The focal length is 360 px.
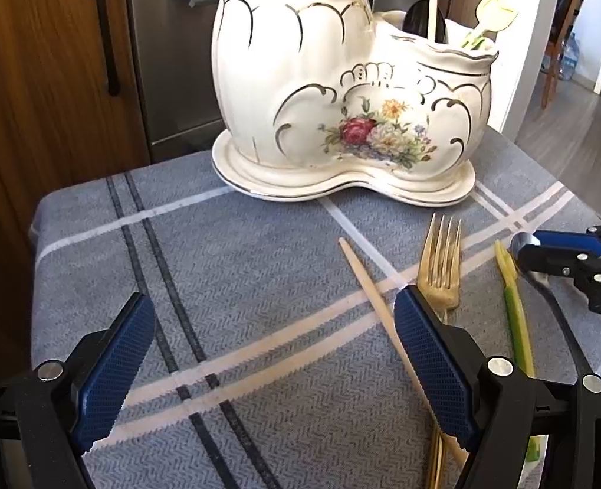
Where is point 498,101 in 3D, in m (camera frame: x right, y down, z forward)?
(0.643, -0.431, 0.971)

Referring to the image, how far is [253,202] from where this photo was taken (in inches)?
9.36

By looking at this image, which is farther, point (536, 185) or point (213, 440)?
point (536, 185)

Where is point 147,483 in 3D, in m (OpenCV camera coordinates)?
(-0.060, 0.101, 0.117)

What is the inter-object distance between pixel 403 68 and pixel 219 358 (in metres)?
0.171

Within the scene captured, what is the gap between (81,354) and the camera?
0.252 ft

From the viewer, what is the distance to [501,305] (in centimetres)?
19.4

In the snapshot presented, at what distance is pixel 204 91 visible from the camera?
1.371ft

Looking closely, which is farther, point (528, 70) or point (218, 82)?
point (528, 70)

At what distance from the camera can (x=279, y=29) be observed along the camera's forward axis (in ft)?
0.472

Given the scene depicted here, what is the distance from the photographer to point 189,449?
13.1 centimetres

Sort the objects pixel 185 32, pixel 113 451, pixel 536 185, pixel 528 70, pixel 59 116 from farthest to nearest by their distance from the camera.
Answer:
1. pixel 528 70
2. pixel 185 32
3. pixel 59 116
4. pixel 536 185
5. pixel 113 451

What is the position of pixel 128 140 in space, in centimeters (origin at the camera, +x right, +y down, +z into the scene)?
(-20.7, -12.2, 39.0)

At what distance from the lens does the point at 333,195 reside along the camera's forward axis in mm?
248

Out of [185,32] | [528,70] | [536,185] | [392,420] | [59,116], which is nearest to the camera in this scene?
[392,420]

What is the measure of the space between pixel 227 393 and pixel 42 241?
0.525ft

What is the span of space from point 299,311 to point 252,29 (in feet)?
0.461

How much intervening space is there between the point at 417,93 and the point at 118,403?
0.186 metres

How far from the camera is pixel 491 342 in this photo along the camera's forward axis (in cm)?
17.7

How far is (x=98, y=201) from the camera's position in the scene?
0.740ft

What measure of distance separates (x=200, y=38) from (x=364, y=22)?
28.5 centimetres

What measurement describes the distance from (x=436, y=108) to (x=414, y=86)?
17mm

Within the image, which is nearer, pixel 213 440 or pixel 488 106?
pixel 213 440
